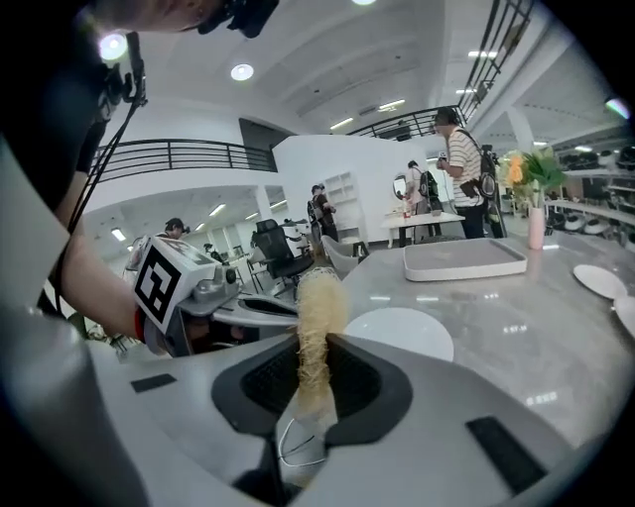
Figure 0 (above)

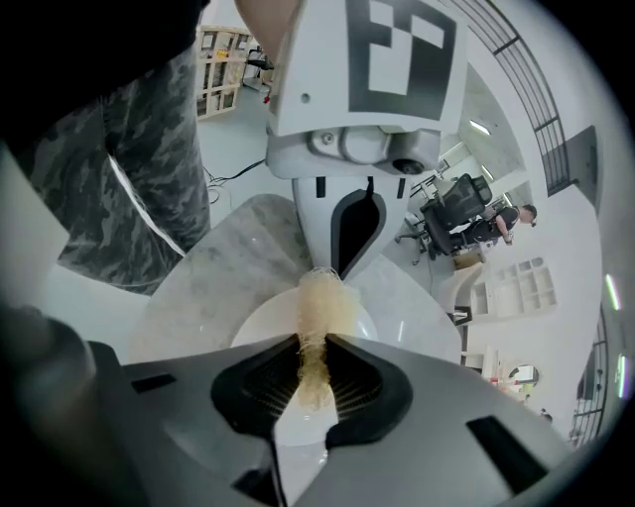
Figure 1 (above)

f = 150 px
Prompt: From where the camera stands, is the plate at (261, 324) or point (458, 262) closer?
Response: plate at (261, 324)

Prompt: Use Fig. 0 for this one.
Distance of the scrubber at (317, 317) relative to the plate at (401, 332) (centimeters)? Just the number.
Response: 16.3

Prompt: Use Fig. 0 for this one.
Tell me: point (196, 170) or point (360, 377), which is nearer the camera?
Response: point (360, 377)

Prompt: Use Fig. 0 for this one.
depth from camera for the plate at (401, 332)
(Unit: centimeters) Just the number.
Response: 19.1

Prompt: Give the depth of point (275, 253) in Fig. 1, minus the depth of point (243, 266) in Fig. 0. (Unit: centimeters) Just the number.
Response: -299.4

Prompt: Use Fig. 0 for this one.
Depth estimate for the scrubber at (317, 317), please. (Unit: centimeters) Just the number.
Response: 10.9

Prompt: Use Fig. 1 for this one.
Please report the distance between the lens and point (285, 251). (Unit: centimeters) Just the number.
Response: 15.0

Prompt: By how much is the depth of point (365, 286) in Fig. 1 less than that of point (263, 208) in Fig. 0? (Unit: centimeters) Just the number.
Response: 359.6

